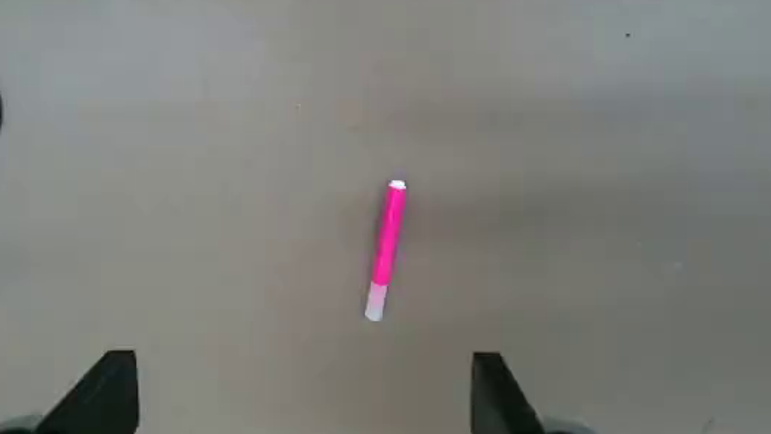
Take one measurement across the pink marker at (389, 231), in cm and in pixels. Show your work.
Real size ~ 13.4 cm
Endpoints: (373, 321), (399, 181)
Size in the image = sqrt((399 - 373)**2 + (321 - 181)**2) = 142 px
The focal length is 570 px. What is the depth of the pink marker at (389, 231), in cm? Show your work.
Depth = focal length * real size / size in the image = 570 * 13.4 / 142 = 53.8 cm
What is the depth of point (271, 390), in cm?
55.1
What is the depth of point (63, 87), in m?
0.501
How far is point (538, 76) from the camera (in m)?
0.505
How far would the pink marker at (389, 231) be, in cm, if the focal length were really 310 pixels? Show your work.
Depth = focal length * real size / size in the image = 310 * 13.4 / 142 = 29.3 cm
